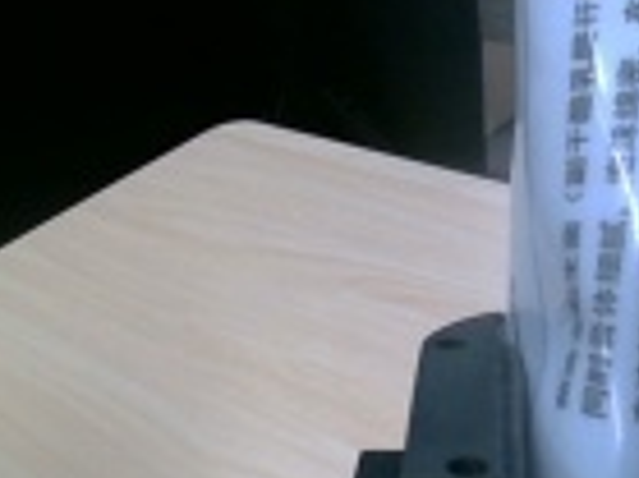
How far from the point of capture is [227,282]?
1.810 feet

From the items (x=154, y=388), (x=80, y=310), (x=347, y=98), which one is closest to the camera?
(x=154, y=388)

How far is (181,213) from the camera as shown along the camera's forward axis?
2.074 ft

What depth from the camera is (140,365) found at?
0.50m

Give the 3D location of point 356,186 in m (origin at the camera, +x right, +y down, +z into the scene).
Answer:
(0.024, -0.031, 0.610)

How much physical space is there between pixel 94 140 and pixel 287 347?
2.880ft

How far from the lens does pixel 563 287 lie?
3.04 inches

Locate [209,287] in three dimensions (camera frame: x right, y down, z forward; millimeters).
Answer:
(-56, 27, 550)

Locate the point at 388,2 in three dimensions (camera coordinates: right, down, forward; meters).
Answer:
(0.103, -0.330, 1.443)

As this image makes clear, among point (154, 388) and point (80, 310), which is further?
point (80, 310)

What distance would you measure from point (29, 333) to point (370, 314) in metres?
0.19

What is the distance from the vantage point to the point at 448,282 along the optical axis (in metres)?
0.50

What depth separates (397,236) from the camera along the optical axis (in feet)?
1.80

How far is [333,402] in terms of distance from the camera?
0.44 meters

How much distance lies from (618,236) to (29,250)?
1.957 ft

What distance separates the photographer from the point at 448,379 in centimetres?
9.1

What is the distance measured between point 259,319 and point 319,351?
0.157ft

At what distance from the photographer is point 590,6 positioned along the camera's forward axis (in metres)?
0.07

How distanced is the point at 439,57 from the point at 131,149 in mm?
445

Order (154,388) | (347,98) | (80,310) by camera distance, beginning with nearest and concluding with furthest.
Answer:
(154,388) < (80,310) < (347,98)

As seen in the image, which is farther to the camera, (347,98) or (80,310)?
(347,98)

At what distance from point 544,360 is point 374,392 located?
14.32 inches
